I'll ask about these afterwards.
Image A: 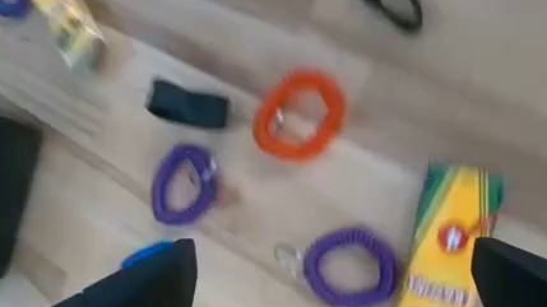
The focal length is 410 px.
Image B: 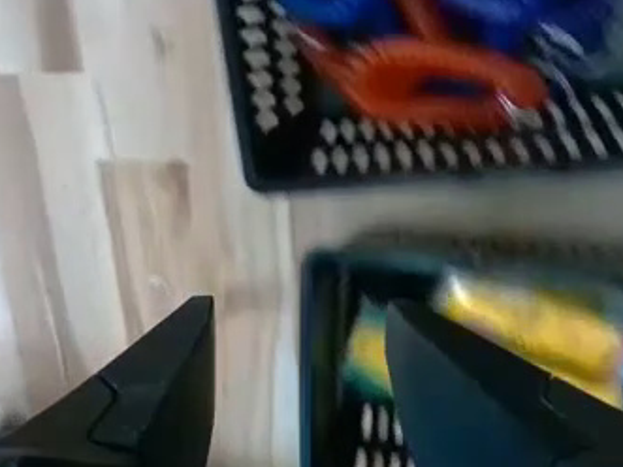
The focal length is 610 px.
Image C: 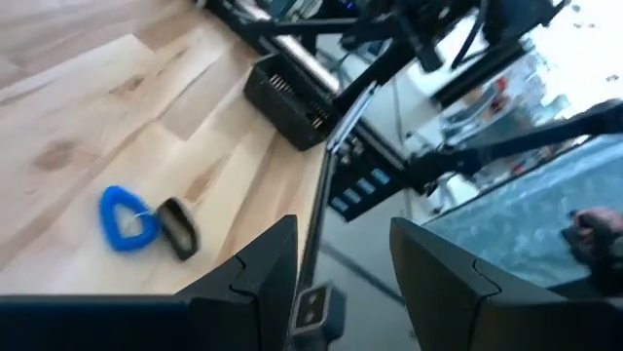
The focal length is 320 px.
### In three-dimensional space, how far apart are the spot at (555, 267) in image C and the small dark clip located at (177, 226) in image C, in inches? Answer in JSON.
{"answer_in": 75.1}

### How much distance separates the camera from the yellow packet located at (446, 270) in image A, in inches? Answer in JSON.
{"answer_in": 7.7}

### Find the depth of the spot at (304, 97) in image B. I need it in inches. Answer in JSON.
{"answer_in": 9.0}

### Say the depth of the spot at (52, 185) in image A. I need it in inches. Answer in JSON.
{"answer_in": 13.1}

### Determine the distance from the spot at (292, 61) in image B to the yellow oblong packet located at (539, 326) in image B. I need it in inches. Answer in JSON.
{"answer_in": 5.1}

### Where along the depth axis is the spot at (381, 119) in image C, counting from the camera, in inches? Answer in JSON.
{"answer_in": 133.7}

